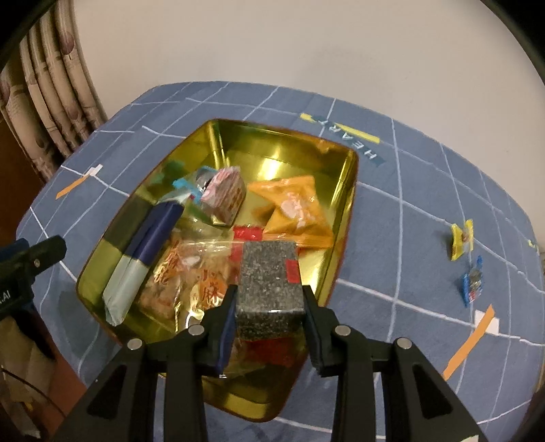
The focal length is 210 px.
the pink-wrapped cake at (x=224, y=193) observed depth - 17.5cm
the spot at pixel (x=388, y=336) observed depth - 14.1cm
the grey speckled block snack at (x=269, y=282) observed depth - 10.6cm
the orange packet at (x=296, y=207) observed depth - 16.3cm
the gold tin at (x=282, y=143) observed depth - 21.3cm
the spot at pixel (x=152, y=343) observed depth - 6.9cm
